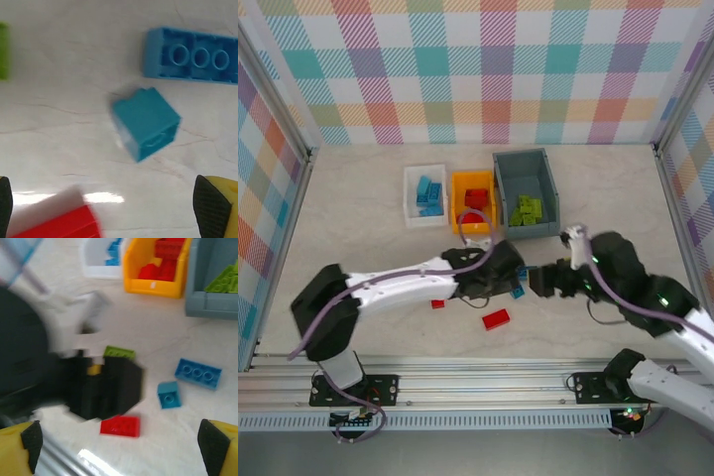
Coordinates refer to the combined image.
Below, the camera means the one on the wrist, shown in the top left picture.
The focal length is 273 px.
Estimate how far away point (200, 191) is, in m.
0.087
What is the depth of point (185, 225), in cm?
20.6
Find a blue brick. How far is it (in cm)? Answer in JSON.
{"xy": [194, 57], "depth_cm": 17.8}
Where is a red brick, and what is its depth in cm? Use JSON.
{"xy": [59, 232], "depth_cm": 15.5}
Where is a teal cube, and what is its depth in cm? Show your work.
Location: (146, 124)
Opposite edges: (120, 135), (169, 105)
Size in the image = √((169 - 120)² + (135 - 105)²) = 57 px
True size ≈ 3.5 cm
Depth = focal length × true size / size in the image = 273 × 3.5 / 57 = 16.8 cm
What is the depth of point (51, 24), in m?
0.164
